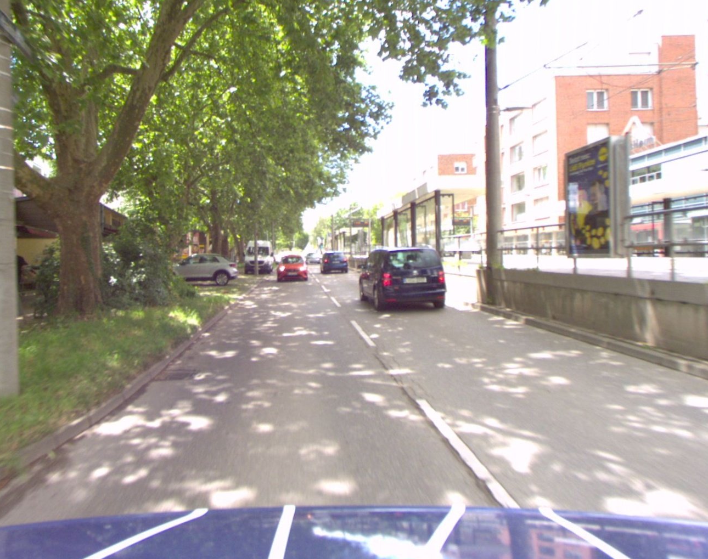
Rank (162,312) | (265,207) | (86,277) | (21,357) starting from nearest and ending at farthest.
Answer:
1. (21,357)
2. (86,277)
3. (162,312)
4. (265,207)

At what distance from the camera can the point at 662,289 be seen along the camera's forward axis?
8.04m

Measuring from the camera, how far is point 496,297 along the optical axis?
12284 millimetres

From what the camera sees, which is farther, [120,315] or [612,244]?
[120,315]

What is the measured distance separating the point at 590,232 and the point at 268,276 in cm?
2742

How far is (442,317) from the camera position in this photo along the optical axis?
12.7 m

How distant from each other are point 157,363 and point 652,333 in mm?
6715

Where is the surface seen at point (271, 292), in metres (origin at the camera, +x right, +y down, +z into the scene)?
(-3.66, 0.53, 20.92)

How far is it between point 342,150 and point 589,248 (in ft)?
24.2

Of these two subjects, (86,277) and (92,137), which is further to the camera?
(92,137)

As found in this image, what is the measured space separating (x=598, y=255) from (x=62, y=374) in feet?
26.1

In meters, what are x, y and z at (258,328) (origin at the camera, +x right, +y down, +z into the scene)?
(-2.26, 1.11, 11.23)

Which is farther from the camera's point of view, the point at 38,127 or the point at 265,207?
the point at 265,207

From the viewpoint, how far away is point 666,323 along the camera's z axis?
6.97 meters

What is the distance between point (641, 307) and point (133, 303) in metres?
9.26

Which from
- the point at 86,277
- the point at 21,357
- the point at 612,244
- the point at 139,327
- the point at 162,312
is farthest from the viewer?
the point at 162,312

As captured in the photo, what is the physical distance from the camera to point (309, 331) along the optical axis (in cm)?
1084

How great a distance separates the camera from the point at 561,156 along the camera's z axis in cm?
4175

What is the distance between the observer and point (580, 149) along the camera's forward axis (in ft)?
137

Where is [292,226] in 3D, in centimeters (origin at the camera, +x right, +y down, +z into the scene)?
(-953, -770, 7215)

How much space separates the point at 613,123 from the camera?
138ft

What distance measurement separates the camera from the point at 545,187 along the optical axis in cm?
4402

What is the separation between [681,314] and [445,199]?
11.2 m
